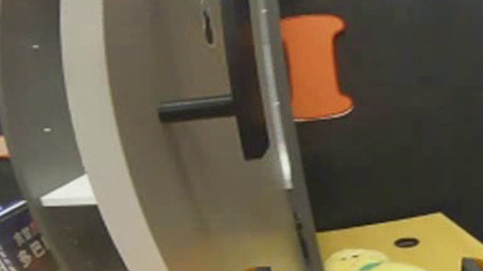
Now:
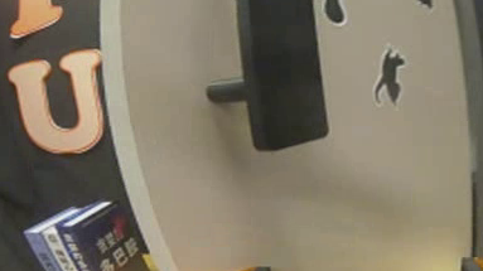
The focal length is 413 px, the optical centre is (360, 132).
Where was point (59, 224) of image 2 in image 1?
out of view
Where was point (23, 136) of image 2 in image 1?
out of view
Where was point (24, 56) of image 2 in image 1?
out of view
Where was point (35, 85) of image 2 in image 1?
out of view
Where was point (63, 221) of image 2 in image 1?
out of view
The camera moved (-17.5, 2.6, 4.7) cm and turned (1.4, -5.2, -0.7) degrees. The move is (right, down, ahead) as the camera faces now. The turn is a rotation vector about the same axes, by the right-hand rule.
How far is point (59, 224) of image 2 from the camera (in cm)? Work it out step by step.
Match in image 1: out of view, so can't triangulate
Estimated depth ≈ 50.6 cm
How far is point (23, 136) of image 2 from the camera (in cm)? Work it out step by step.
Match in image 1: out of view, so can't triangulate
Estimated depth ≈ 82.1 cm
